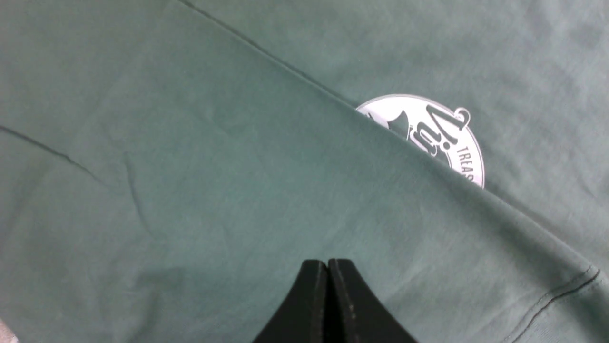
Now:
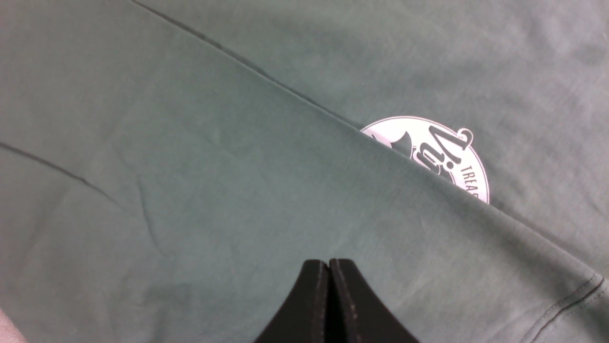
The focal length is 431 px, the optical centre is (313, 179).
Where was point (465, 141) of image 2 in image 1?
[462, 121]
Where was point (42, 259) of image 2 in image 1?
[23, 242]
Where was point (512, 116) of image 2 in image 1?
[510, 96]
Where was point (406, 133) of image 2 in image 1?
[403, 112]
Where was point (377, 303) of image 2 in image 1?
on the gripper
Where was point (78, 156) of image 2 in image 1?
[58, 133]
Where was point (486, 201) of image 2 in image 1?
[481, 183]
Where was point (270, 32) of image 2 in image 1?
[263, 2]
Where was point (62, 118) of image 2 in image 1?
[38, 92]
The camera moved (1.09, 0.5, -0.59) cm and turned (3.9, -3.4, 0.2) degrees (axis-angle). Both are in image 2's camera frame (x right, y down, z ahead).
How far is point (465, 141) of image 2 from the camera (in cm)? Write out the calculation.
Same point in image 1: (462, 121)
Lens distortion: small
With the camera's turn undone = (462, 121) rotated by (-3.9, 3.4, -0.2) degrees = (490, 149)
Parallax in x = 490 − 465 = 25 px
Pixels from centre = 490 − 313 = 177 px
Depth = (focal length × move right − pixels from centre × move ahead) ÷ parallax = (431 × 1.09 − 177 × (-0.59)) ÷ 25 = (469.79 − (-104.43)) ÷ 25 = 574.22 ÷ 25 = 23.0 cm
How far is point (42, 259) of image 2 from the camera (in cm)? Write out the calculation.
Same point in image 1: (23, 242)
Lens distortion: small
With the camera's turn undone = (23, 242) rotated by (-3.9, 3.4, -0.2) degrees = (56, 270)
Parallax in x = 56 − 42 = 14 px
Pixels from centre = 56 − 313 = -257 px
Depth = (focal length × move right − pixels from centre × move ahead) ÷ parallax = (431 × 1.09 − (-257) × (-0.59)) ÷ 14 = (469.79 − 151.63) ÷ 14 = 318.16 ÷ 14 = 22.7 cm
